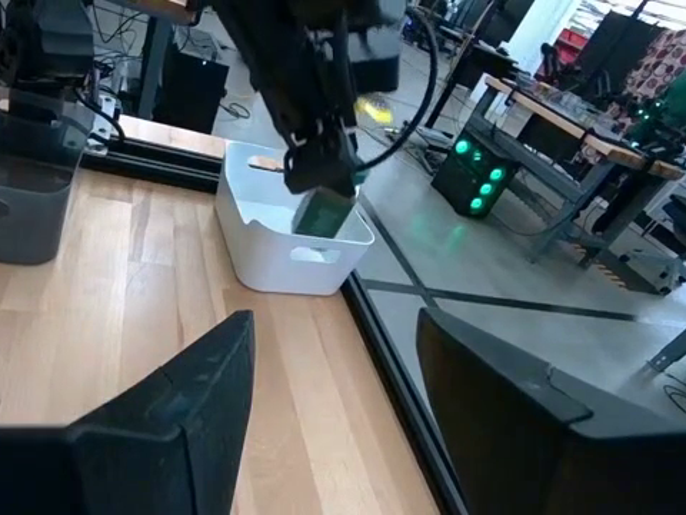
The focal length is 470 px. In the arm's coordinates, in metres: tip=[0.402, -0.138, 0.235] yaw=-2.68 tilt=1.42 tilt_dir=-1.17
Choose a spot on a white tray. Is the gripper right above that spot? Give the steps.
White tray: pixel (290, 235)
Going straight down, the gripper lands: below the image
Gap right in the image ≈ 0.040 m
Gap up in the image ≈ 0.314 m
Image right, in the arm's axes = (cos(yaw), sin(yaw)) = (cos(-2.68), sin(-2.68)) = (-0.895, -0.445)
Image up, in the arm's axes = (-sin(yaw), cos(yaw)) = (0.445, -0.895)
Move = gap right × image right + gap up × image up = 0.040 × (-0.895, -0.445) + 0.314 × (0.445, -0.895) = (0.104, -0.299) m
Target = tip + move = (0.402, -0.138) + (0.104, -0.299) = (0.506, -0.437) m
Distance to move = √(0.104² + (-0.299)²) = 0.317 m
Lined up (within 0.02 m)? 0.317 ≥ 0.02, so no
